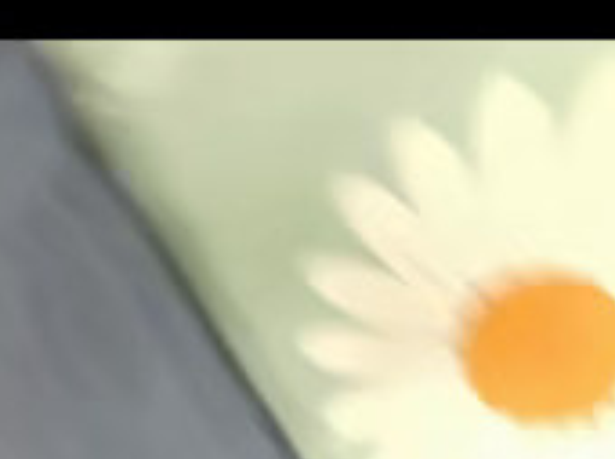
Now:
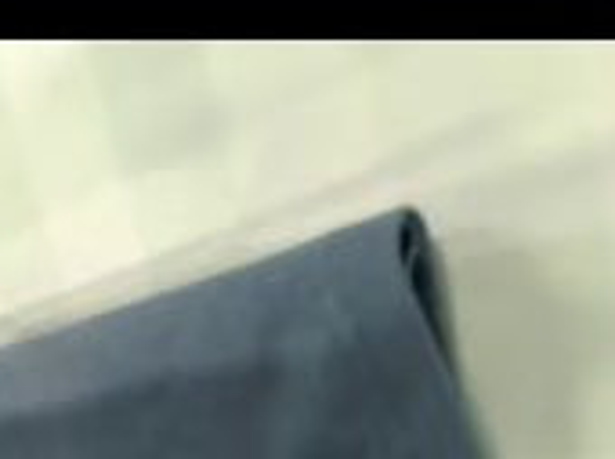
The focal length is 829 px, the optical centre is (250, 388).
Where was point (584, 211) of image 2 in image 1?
out of view
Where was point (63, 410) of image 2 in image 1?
out of view
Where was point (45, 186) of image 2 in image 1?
out of view
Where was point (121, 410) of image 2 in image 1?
out of view
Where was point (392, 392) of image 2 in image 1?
out of view
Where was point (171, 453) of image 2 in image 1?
out of view
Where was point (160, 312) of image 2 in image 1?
out of view
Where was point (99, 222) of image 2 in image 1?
out of view
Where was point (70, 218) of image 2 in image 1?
out of view
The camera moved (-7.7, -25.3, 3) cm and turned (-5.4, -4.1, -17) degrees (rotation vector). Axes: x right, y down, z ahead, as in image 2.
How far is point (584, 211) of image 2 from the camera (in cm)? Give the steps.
Same point in image 1: out of view, so can't triangulate
Depth by eye ≈ 15.0 cm
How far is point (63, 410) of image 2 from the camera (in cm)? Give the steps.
Same point in image 1: out of view, so can't triangulate
Depth by eye ≈ 27.1 cm
